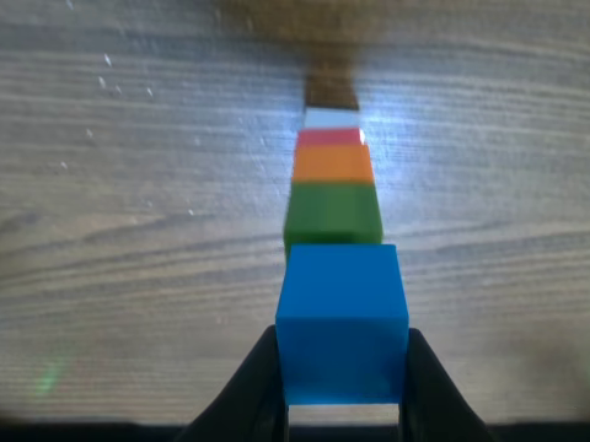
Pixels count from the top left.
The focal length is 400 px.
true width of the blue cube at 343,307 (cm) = 2.6
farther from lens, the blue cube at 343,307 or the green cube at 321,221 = green cube
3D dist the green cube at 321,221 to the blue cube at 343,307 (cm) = 3.2
